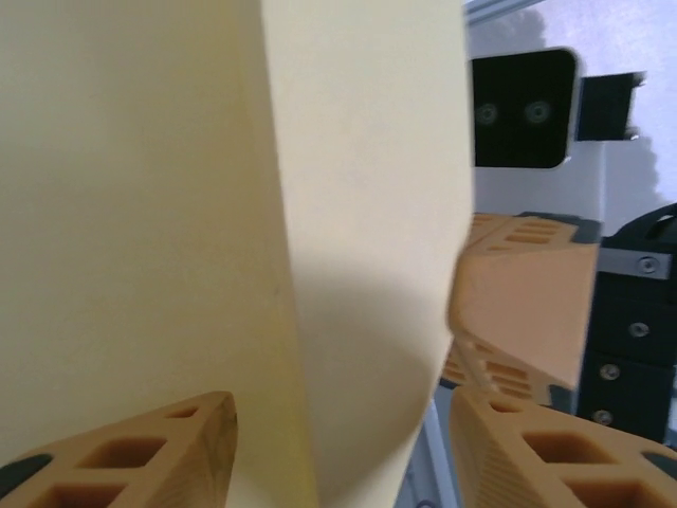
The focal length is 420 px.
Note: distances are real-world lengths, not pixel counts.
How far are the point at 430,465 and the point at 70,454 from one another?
0.85 m

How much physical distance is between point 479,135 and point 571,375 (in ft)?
0.34

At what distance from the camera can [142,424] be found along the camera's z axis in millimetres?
75

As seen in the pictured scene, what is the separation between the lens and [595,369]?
5.52 inches

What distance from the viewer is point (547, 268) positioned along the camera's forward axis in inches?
3.62

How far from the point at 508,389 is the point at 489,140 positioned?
0.10m

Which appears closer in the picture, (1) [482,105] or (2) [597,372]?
(2) [597,372]

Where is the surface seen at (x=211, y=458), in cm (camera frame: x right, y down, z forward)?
(-2.2, 3.7, 7.5)

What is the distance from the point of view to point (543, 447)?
72 millimetres

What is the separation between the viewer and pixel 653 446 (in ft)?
0.21

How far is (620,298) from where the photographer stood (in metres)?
0.14

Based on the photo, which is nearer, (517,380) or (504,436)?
(504,436)

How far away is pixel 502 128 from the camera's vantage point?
0.16 metres

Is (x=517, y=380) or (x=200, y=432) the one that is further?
(x=517, y=380)

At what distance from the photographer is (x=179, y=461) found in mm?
62

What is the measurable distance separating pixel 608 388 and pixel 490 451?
0.10m

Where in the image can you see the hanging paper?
[349, 212]

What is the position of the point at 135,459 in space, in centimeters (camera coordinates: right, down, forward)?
(-3.5, 3.6, 7.3)
